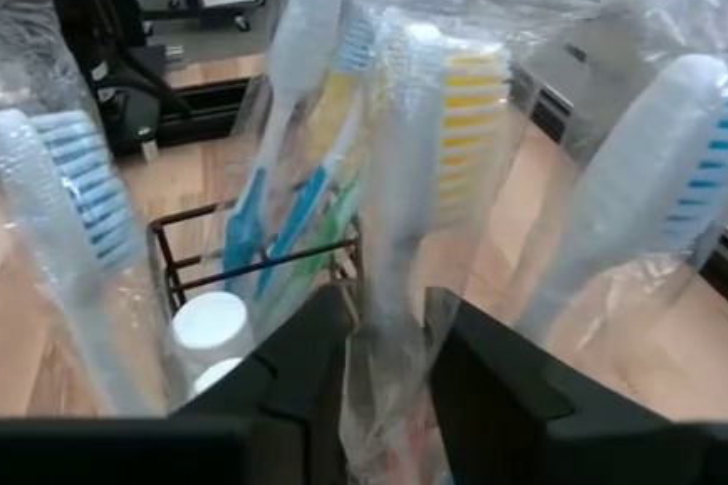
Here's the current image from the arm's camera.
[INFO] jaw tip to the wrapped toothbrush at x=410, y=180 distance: 35 millimetres.
